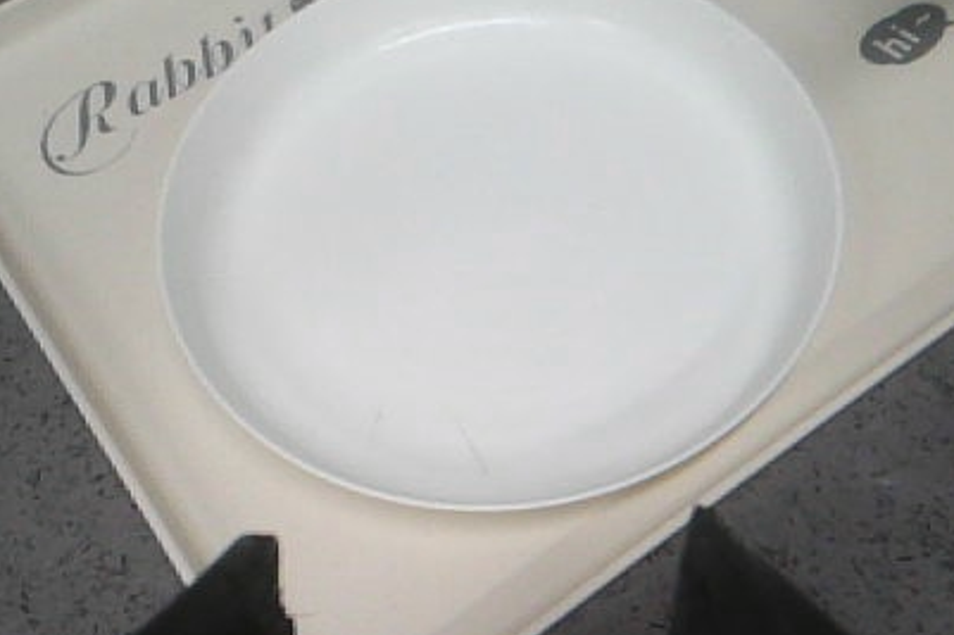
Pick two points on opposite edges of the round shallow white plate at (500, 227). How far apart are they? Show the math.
Real size ≈ 18.2 cm
Opposite edges: (162, 230), (838, 230)
Size in pixels = 838 - 162 = 676 px
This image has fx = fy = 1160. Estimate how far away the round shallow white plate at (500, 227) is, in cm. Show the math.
Depth = focal length · real size / size in pixels = 1160 · 18.2 / 676 = 31.2 cm
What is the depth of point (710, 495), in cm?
28.7
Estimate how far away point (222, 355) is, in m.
0.311
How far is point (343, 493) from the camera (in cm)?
29.6
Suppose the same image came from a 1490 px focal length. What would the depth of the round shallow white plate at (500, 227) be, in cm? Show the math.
Depth = focal length · real size / size in pixels = 1490 · 18.2 / 676 = 40.1 cm
